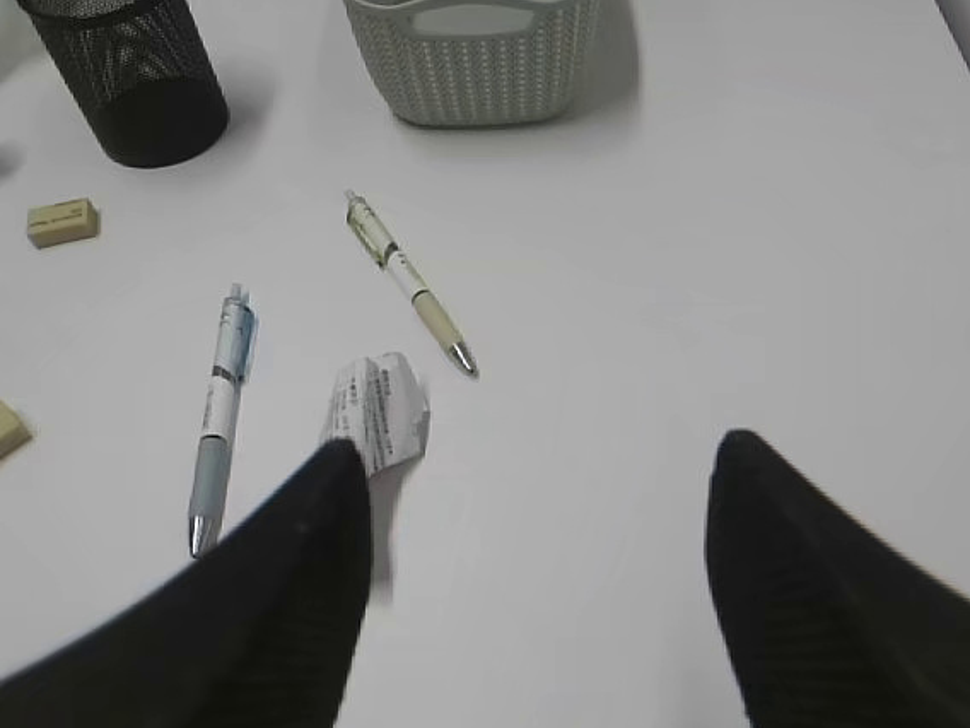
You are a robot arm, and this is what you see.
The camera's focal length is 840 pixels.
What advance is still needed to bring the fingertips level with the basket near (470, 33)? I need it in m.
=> Approximately 0.373 m.
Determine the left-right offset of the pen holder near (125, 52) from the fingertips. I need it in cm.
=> 21.0 cm left to line up with the pen holder near (125, 52).
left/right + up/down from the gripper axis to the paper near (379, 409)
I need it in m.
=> In gripper coordinates, pointing the fingers straight at the paper near (379, 409) calls for a shift of 0.066 m left and 0.109 m down.
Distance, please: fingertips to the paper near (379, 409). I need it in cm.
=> roughly 25.0 cm
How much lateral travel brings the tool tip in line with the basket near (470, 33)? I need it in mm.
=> From here, 30 mm left.
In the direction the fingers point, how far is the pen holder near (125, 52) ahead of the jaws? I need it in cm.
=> Approx. 36.7 cm.
